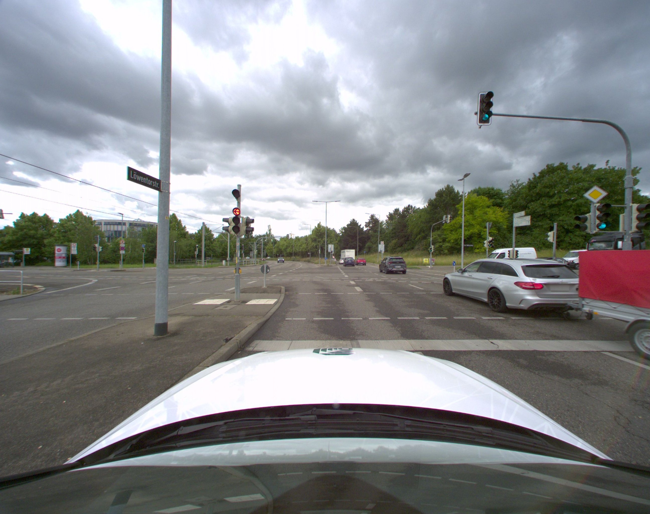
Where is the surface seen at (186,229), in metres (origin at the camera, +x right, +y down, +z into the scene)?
(-37.86, -6.70, 64.27)

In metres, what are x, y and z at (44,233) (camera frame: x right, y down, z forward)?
(-61.63, -4.64, 52.59)

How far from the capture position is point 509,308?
20.3 ft

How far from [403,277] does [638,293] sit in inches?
535

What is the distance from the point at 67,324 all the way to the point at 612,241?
124 feet

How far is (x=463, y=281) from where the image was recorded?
822 centimetres

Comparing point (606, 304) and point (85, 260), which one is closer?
point (606, 304)

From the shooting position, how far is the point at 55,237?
5640 centimetres

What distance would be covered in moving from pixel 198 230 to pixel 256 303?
7129 centimetres

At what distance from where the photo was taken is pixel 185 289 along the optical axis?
39.2 feet

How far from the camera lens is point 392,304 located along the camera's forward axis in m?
7.76

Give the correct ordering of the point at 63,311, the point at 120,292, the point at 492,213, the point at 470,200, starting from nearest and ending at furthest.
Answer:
the point at 63,311
the point at 120,292
the point at 492,213
the point at 470,200

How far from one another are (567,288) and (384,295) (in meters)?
5.26

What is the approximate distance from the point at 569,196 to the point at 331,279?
4806cm

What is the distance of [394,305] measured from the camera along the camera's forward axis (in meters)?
7.59

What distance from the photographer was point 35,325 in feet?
18.5

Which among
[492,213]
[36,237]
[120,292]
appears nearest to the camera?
[120,292]

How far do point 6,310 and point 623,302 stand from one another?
15.1 m

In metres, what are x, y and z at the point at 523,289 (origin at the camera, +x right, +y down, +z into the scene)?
(4.58, 0.79, 5.73)

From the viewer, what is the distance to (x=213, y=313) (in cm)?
654

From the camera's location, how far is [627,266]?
154 inches

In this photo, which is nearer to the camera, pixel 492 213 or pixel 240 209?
pixel 240 209

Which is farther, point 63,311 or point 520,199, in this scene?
point 520,199
